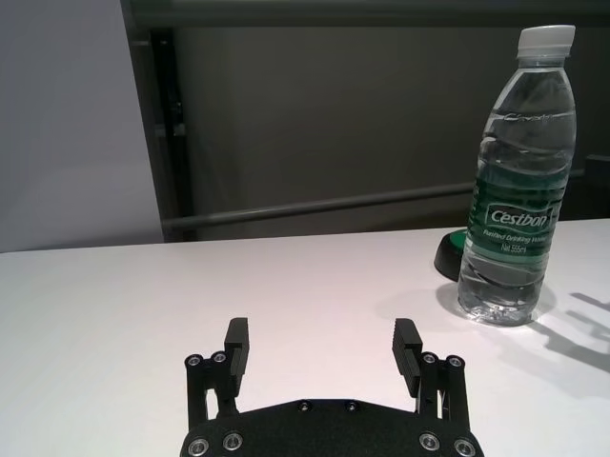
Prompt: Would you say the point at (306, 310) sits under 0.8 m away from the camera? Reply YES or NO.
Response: YES

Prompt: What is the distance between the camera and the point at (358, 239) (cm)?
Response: 48.2 cm

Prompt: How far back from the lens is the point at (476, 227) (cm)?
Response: 29.8 cm

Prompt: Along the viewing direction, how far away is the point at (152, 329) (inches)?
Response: 12.5 in

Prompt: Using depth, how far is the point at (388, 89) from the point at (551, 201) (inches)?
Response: 27.2 in

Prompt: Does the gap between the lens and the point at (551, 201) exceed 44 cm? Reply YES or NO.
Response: NO

